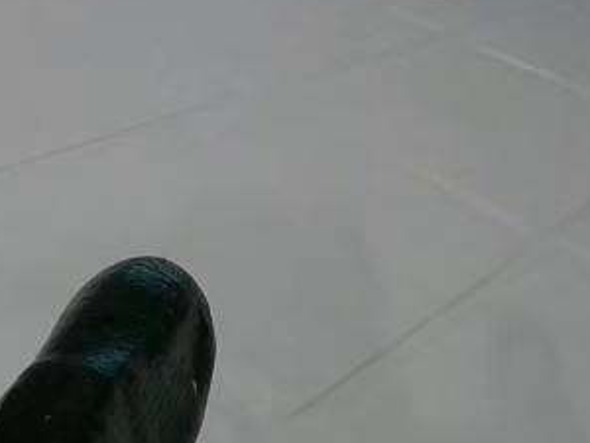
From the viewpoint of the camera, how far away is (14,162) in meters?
0.228

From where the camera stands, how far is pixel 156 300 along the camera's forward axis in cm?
9.2

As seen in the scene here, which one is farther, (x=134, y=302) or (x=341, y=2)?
(x=341, y=2)

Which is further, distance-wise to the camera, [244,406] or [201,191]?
[201,191]

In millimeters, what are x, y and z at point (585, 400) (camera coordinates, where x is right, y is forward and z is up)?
(68, 179, -42)

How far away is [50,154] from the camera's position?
233mm

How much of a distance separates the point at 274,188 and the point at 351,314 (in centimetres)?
5.4

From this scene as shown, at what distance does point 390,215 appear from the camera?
0.229 meters

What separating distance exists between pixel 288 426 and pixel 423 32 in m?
0.220

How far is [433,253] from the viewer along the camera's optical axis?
217 mm

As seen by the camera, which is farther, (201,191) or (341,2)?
(341,2)

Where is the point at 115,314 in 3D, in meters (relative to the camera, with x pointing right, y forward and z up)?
(-0.019, 0.088, -0.010)

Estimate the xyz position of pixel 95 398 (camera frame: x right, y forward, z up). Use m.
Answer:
(-0.017, 0.072, -0.016)

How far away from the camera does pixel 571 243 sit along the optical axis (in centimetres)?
23.0

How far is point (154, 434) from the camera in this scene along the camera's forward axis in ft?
0.272

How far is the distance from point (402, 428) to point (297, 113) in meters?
0.130

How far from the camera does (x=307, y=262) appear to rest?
0.208 m

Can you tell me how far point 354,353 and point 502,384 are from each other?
0.035 metres

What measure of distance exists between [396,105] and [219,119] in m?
0.064

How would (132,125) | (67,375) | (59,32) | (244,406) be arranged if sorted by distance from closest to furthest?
(67,375) → (244,406) → (132,125) → (59,32)

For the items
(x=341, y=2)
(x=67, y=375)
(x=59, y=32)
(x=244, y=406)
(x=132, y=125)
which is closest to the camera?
(x=67, y=375)

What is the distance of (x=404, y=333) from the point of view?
7.49 inches

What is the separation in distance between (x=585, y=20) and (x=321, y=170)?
21.0cm
